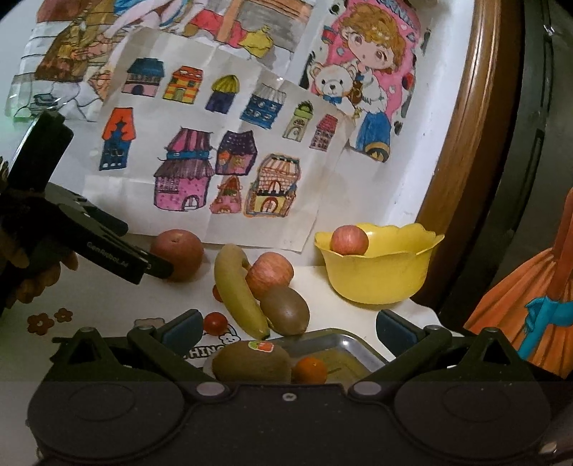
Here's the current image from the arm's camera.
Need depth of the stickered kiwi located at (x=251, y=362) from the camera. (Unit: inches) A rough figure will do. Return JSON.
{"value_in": 8}
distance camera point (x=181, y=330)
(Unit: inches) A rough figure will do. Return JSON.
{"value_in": 4}
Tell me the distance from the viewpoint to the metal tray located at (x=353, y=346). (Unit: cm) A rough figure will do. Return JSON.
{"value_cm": 31}
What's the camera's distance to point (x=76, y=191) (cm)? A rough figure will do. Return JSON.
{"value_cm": 25}
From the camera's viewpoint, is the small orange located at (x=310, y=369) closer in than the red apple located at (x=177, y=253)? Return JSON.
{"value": true}
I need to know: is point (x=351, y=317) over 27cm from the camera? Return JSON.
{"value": true}
